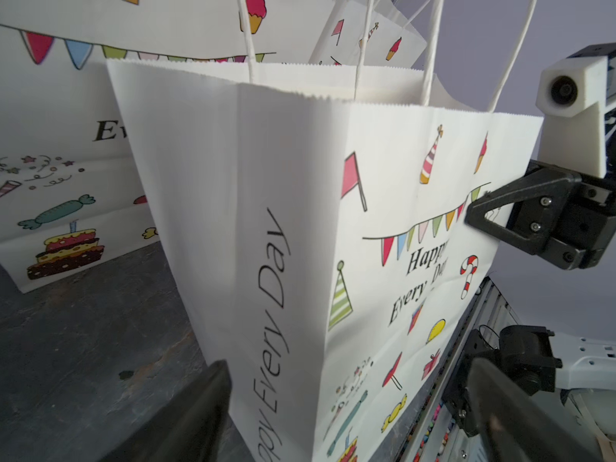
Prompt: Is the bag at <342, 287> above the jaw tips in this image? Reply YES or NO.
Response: YES.

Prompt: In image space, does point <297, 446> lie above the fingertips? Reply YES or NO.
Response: NO.

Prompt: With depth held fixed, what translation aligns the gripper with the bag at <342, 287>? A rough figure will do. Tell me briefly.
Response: Needs 0 cm left and 2 cm up to point at the bag at <342, 287>.

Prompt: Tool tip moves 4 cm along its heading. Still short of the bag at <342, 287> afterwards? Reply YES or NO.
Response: NO

